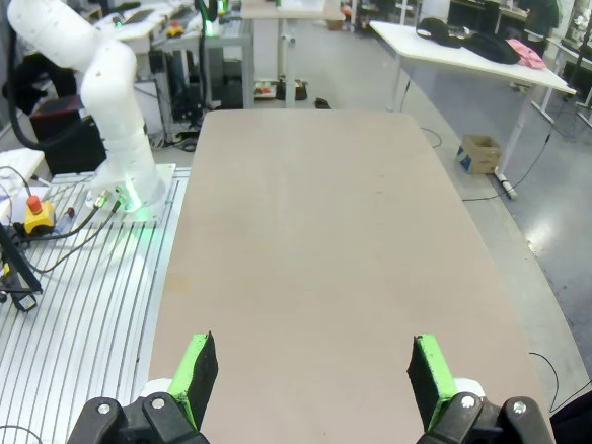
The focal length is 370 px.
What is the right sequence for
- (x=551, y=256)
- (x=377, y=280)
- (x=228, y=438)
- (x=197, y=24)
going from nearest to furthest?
(x=228, y=438) → (x=377, y=280) → (x=551, y=256) → (x=197, y=24)

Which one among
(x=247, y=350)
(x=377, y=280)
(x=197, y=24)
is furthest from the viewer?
(x=197, y=24)

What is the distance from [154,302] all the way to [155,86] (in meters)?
1.897

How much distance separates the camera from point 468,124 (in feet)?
10.156

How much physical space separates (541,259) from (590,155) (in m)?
2.203

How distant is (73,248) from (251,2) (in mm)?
2070

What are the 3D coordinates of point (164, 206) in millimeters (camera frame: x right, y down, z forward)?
(-344, -43, 912)

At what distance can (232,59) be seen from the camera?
9.740ft

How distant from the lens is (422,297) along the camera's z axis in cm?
57.1

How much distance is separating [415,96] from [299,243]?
331.2cm

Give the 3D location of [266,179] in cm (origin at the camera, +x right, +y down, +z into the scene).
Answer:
(-6.4, -9.0, 77.3)

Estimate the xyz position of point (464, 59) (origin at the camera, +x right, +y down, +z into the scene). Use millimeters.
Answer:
(866, -842, 1605)

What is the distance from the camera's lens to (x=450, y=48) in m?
1.738

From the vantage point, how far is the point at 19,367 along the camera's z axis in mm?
558

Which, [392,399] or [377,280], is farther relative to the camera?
[377,280]

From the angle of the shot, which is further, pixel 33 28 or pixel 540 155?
pixel 540 155

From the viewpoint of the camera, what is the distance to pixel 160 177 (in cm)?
91.9

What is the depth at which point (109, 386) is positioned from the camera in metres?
0.564

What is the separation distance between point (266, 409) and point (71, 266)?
60.9cm

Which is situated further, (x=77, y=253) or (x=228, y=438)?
(x=77, y=253)

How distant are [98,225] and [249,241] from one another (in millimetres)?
459

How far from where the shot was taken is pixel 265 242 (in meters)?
0.645

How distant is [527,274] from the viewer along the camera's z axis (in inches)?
70.12
